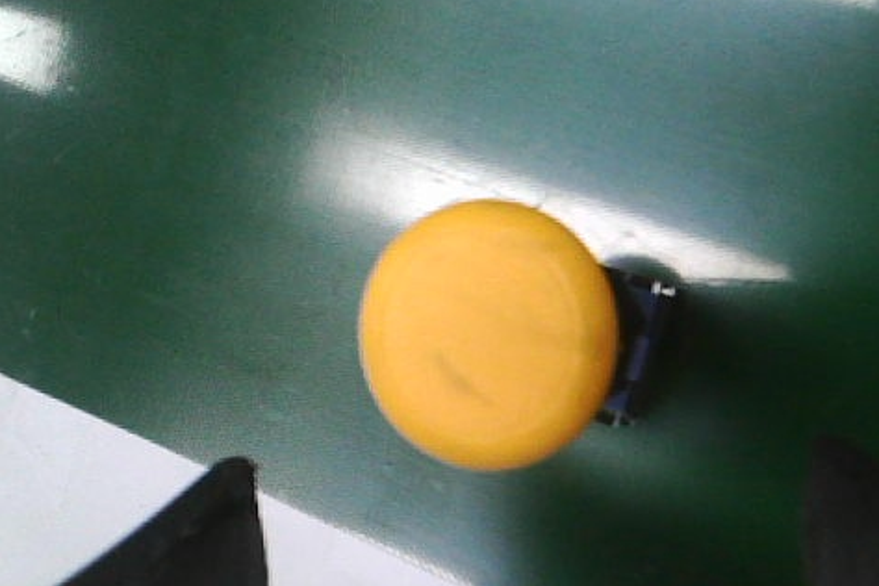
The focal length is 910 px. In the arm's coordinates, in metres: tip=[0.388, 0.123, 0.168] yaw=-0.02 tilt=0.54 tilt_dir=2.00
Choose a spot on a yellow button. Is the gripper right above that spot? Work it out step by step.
Yellow button: pixel (486, 329)
Going straight down, the gripper lands at: (635, 463)
Error right in the picture ≈ -0.008 m
Error up in the picture ≈ 0.025 m
Picture right, in the arm's axes = (cos(yaw), sin(yaw)) = (cos(-0.02), sin(-0.02)) = (1.000, -0.020)
Picture up, in the arm's axes = (-sin(yaw), cos(yaw)) = (0.020, 1.000)
Move = error right × picture right + error up × picture up = -0.008 × (1.000, -0.020) + 0.025 × (0.020, 1.000) = (-0.007, 0.025) m
Goal = tip + move = (0.388, 0.123) + (-0.007, 0.025) = (0.381, 0.148) m
Distance to move = √((-0.007)² + 0.025²) = 0.026 m
Lined up (within 0.02 m)? 0.026 ≥ 0.02, so no
